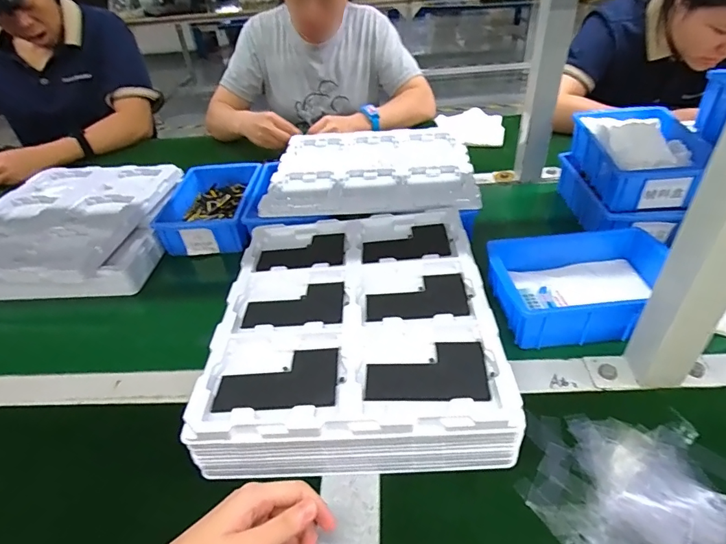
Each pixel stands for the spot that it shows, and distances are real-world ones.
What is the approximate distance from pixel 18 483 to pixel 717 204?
29.01 inches

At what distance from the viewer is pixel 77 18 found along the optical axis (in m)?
1.129

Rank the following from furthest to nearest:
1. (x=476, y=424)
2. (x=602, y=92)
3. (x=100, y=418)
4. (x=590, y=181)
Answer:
1. (x=602, y=92)
2. (x=590, y=181)
3. (x=100, y=418)
4. (x=476, y=424)

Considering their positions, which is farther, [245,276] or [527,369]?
[245,276]

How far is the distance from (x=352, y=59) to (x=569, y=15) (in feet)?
1.796

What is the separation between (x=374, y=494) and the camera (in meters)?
0.369

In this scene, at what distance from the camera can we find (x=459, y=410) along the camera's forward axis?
13.74 inches

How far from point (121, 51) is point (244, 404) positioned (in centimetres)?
122.5

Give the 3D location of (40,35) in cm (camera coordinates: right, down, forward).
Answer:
(-79.3, -58.2, 106.9)

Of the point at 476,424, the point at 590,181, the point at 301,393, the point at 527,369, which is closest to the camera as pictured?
the point at 476,424

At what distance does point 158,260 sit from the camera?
2.208 feet

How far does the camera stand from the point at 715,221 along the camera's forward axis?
1.042 ft

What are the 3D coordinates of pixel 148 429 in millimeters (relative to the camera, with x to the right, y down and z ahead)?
(-267, 196, 542)

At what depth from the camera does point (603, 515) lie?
1.117ft

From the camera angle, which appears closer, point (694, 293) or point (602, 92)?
point (694, 293)

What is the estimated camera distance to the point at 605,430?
39.4 cm

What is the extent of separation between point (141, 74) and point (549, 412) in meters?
1.375

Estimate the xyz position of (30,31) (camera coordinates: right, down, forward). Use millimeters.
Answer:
(-794, -576, 1040)

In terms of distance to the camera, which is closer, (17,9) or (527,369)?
(527,369)

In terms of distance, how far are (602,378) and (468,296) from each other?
156 mm

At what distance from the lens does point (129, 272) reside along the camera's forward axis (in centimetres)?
61.6

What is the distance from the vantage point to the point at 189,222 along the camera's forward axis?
711mm

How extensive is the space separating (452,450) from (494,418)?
0.046m
